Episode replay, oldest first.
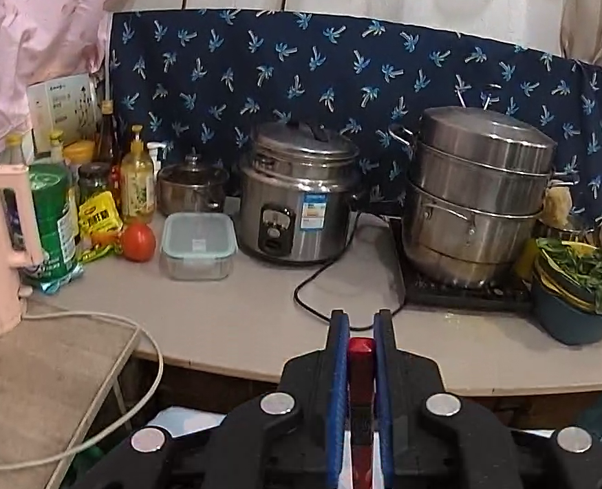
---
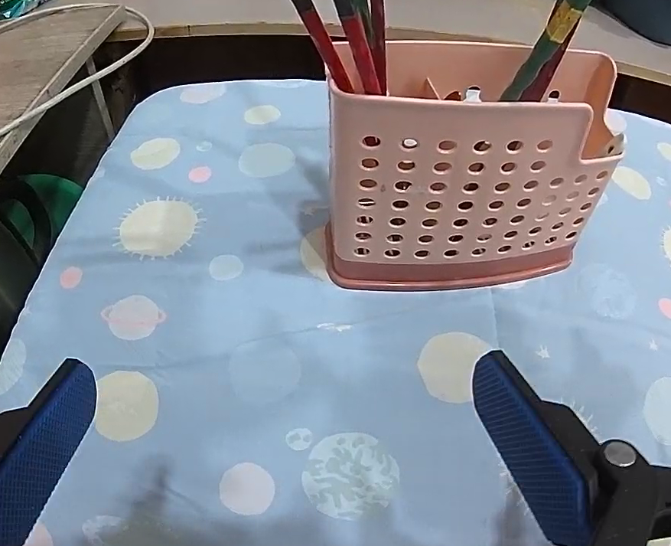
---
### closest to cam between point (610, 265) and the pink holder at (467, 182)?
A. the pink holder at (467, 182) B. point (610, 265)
A

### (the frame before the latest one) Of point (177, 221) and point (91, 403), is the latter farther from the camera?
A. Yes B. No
B

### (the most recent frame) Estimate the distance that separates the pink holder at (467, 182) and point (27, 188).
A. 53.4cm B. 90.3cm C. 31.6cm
A

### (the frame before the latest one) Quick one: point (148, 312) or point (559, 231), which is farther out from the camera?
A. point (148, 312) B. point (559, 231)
B

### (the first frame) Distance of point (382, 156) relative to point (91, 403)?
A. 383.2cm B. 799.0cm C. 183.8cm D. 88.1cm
D

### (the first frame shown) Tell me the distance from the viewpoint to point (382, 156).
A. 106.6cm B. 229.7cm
A

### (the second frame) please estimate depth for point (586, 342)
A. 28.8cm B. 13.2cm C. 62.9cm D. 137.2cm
A

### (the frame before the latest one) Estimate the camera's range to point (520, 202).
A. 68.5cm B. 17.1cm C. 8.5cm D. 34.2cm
A

